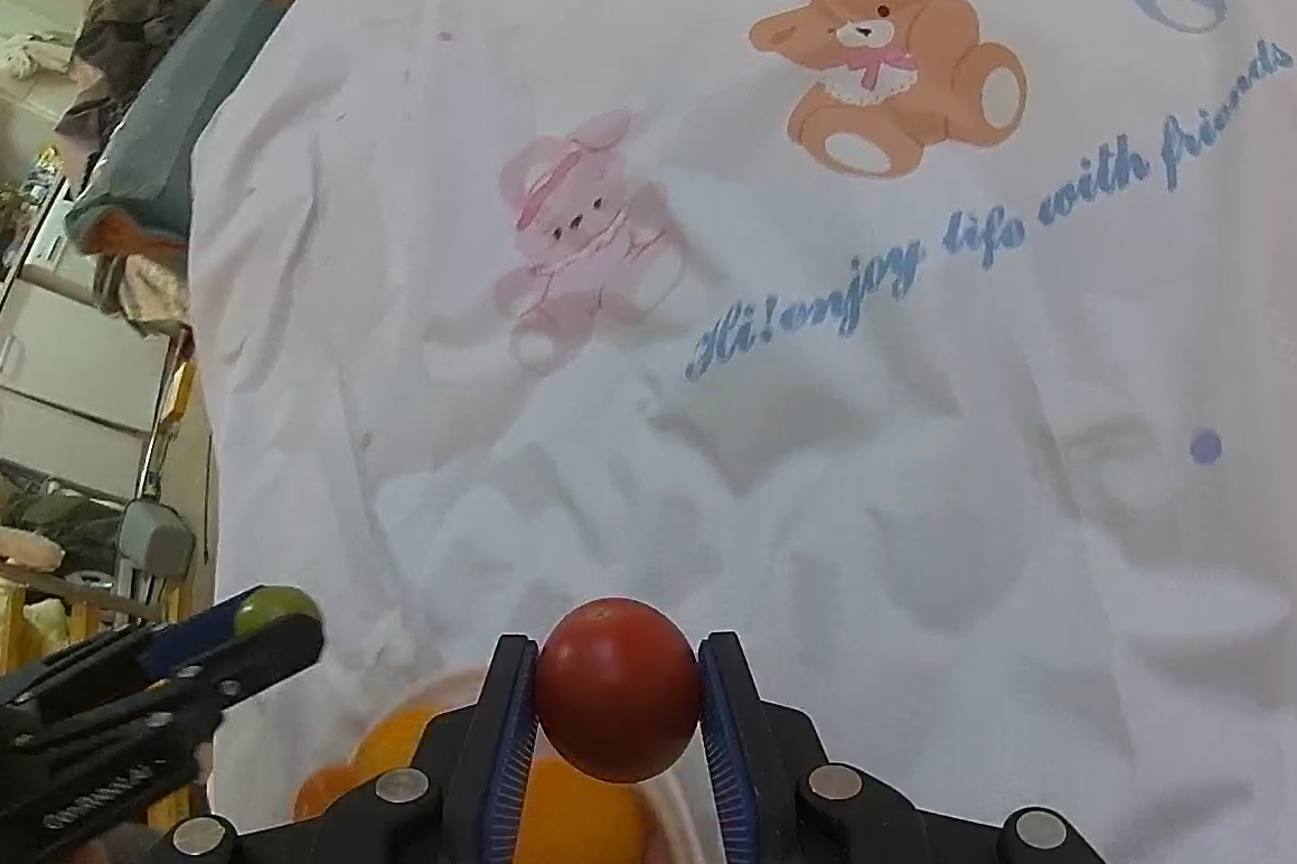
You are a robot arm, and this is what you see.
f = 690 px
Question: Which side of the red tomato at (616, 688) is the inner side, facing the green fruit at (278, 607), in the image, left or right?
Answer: left

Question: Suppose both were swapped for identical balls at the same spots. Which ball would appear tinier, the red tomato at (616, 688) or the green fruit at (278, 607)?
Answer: the green fruit

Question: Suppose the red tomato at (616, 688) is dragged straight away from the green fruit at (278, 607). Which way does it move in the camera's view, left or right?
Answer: right

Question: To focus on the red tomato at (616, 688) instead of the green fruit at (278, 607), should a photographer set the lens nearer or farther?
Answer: nearer

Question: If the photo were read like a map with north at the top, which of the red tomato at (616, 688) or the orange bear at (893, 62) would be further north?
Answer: the orange bear

